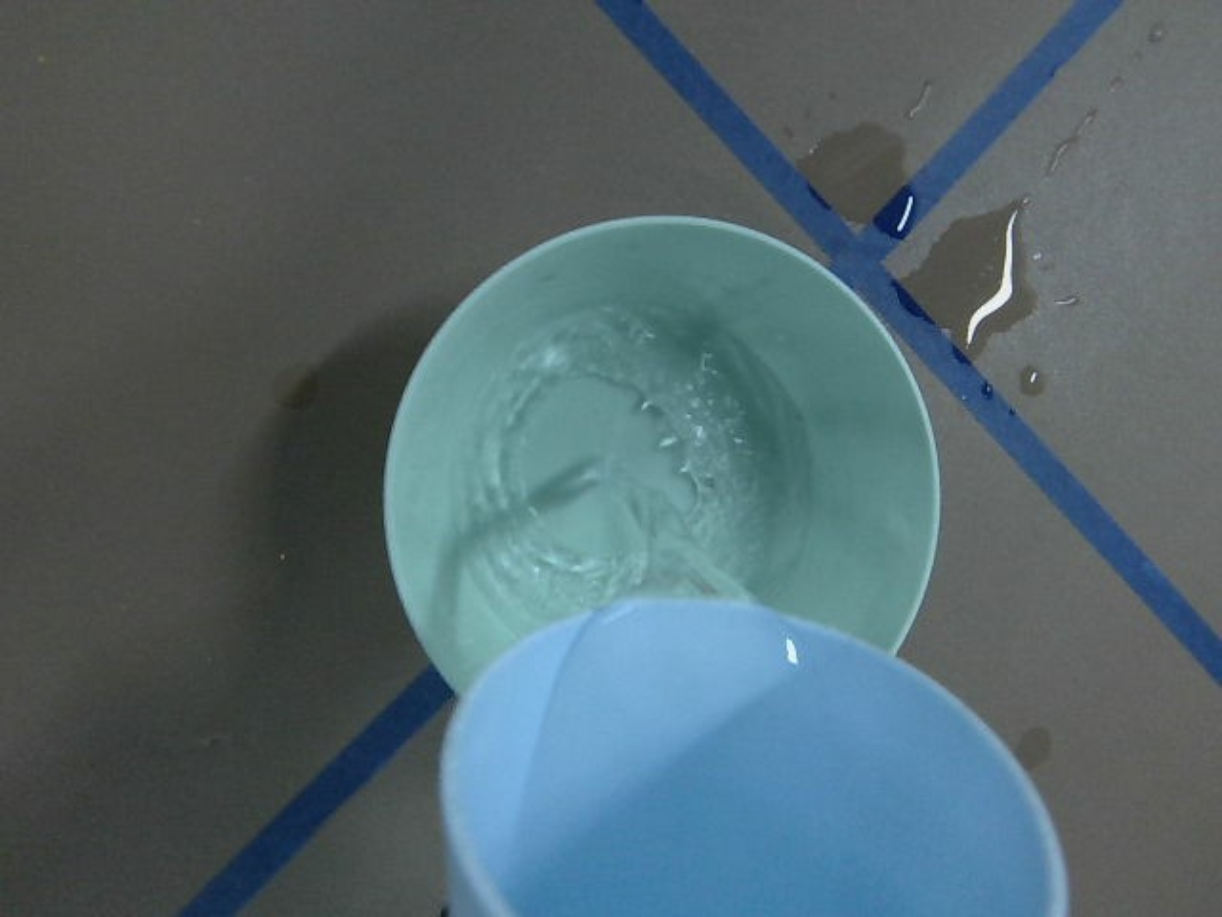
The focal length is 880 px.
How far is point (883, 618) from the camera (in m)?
0.198
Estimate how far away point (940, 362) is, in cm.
24.5
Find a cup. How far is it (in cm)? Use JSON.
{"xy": [680, 755], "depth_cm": 15.1}
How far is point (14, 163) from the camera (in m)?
0.207
